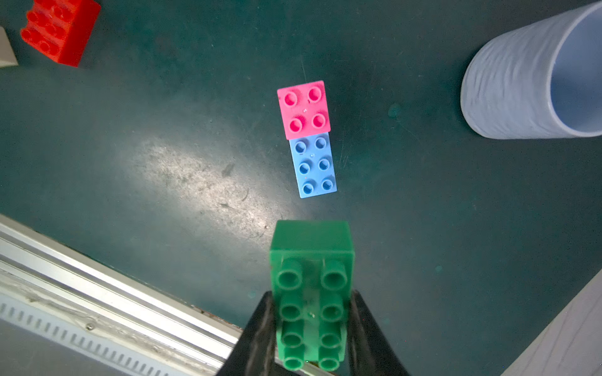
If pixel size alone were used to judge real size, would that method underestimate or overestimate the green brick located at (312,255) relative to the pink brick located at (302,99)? overestimate
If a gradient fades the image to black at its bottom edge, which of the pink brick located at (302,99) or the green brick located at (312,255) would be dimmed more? the green brick
